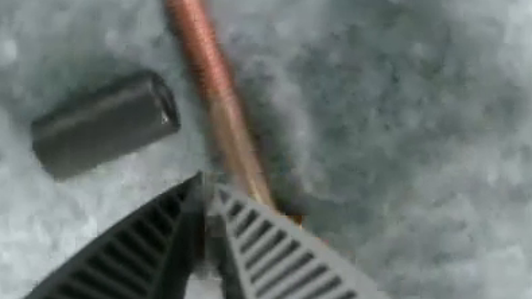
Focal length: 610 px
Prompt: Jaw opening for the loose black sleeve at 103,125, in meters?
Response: 0.018 m

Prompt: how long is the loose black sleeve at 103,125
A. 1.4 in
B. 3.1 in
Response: A.

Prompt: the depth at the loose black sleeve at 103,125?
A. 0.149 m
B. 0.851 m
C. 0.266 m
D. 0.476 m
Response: A.

